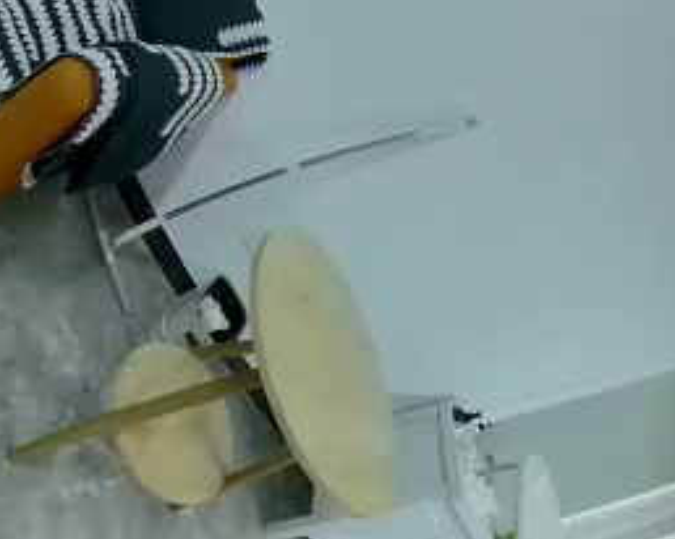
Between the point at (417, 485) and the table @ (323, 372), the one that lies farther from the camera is the point at (417, 485).
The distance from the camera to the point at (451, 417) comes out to 1.39 metres.
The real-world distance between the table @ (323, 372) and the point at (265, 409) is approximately 1.10 metres.
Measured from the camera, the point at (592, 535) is 1.88 metres away.
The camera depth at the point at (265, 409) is 1.65 metres.
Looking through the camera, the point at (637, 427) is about 1.59 metres away.
